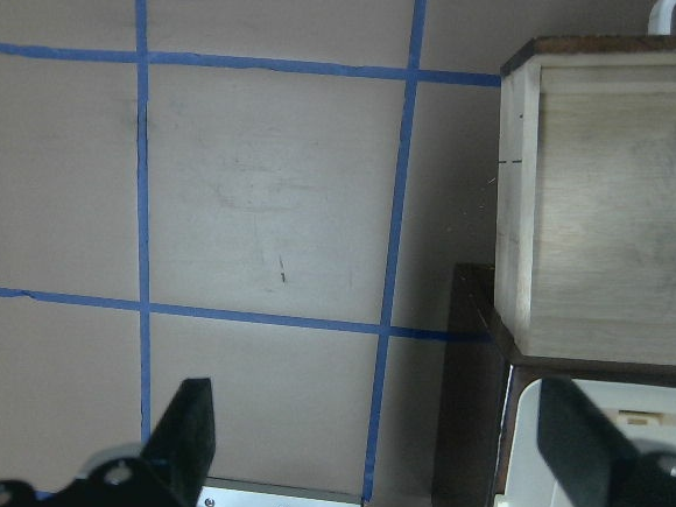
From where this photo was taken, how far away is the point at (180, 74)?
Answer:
48.2 centimeters
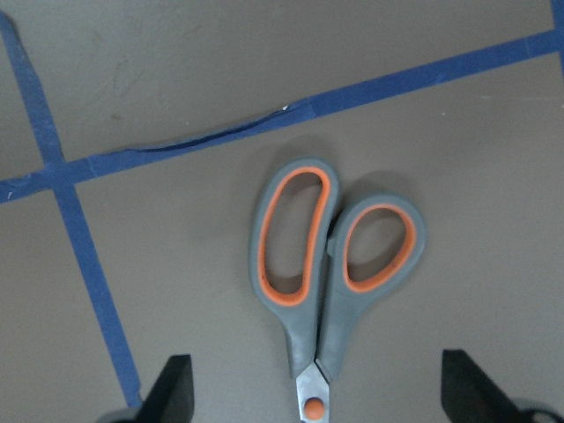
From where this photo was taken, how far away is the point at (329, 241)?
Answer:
18.7 centimeters
